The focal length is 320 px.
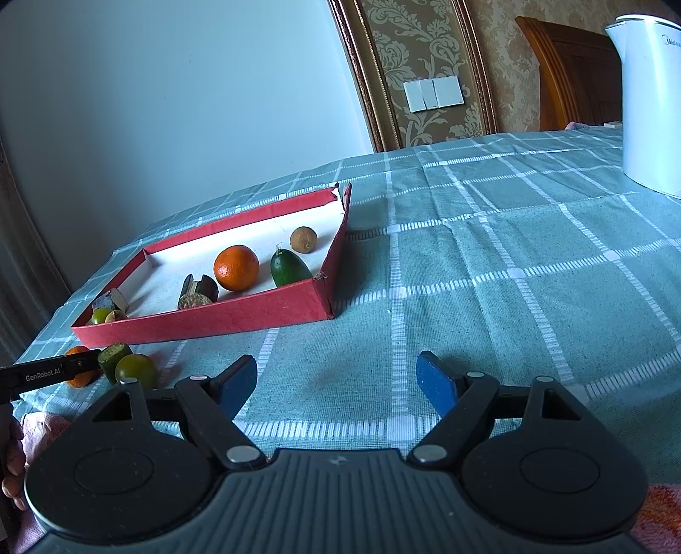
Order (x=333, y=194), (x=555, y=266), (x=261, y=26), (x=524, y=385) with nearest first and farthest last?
1. (x=524, y=385)
2. (x=555, y=266)
3. (x=333, y=194)
4. (x=261, y=26)

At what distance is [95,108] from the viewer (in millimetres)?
679

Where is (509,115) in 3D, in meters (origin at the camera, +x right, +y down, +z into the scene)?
(0.580, -0.572, 0.849)

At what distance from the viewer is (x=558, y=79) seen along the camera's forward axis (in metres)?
0.67

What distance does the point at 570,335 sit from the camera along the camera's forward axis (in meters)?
0.14

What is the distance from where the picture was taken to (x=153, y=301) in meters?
0.33

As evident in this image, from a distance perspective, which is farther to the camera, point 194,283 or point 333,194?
point 333,194

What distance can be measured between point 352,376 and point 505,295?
112mm

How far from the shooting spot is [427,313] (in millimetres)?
199

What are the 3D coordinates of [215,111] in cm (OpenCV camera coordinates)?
(-35.2, -50.1, 77.2)

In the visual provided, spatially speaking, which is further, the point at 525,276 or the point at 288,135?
the point at 288,135

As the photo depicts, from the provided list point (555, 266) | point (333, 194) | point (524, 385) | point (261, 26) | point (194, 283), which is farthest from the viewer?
point (261, 26)

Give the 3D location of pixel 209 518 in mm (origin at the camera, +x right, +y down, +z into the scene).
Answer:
(-20, 37, 38)

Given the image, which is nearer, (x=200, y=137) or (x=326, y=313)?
(x=326, y=313)

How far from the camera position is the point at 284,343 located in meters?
0.21

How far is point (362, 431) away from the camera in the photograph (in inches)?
5.54

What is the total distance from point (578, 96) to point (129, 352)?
1289 millimetres

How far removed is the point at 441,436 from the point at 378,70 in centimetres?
88.2

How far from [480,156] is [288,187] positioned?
0.35 meters

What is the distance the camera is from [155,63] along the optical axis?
66.0 cm

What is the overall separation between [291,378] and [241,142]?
2.746ft

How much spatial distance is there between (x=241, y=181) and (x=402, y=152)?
0.52 metres

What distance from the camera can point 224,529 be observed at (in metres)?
0.04
